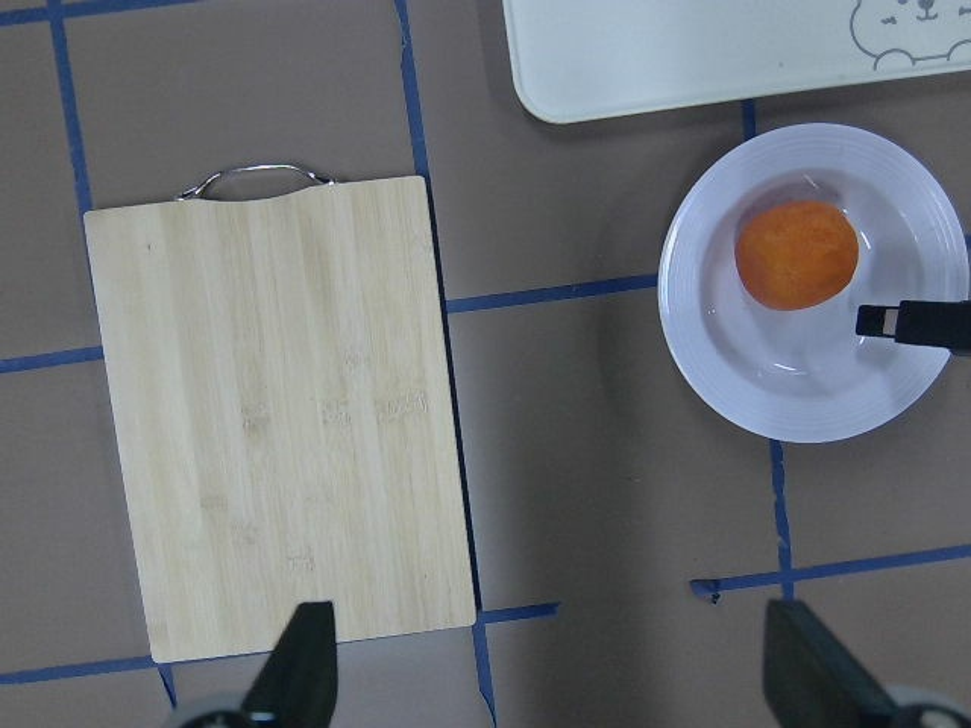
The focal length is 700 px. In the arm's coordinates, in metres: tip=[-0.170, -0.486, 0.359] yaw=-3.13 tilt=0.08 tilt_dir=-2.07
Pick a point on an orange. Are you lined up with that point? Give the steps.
Orange: pixel (797, 251)
Spot straight below the gripper: (491, 423)
Gap right in the image ≈ 0.198 m
Gap up in the image ≈ 0.117 m
Image right, in the arm's axes = (cos(yaw), sin(yaw)) = (cos(-3.13), sin(-3.13)) = (-1.000, -0.012)
Image up, in the arm's axes = (-sin(yaw), cos(yaw)) = (0.012, -1.000)
Move = gap right × image right + gap up × image up = 0.198 × (-1.000, -0.012) + 0.117 × (0.012, -1.000) = (-0.197, -0.119) m
Target = tip + move = (-0.170, -0.486) + (-0.197, -0.119) = (-0.367, -0.605) m
Distance to move = √((-0.197)² + (-0.119)²) = 0.230 m
Lined up (within 0.02 m)? 0.230 ≥ 0.02, so no
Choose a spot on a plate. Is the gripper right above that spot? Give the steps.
Plate: pixel (791, 375)
Spot straight below the gripper: (491, 423)
Gap right in the image ≈ 0.220 m
Gap up in the image ≈ 0.032 m
Image right, in the arm's axes = (cos(yaw), sin(yaw)) = (cos(-3.13), sin(-3.13)) = (-1.000, -0.012)
Image up, in the arm's axes = (-sin(yaw), cos(yaw)) = (0.012, -1.000)
Move = gap right × image right + gap up × image up = 0.220 × (-1.000, -0.012) + 0.032 × (0.012, -1.000) = (-0.220, -0.035) m
Target = tip + move = (-0.170, -0.486) + (-0.220, -0.035) = (-0.390, -0.521) m
Distance to move = √((-0.220)² + (-0.035)²) = 0.223 m
Lined up (within 0.02 m)? 0.223 ≥ 0.02, so no
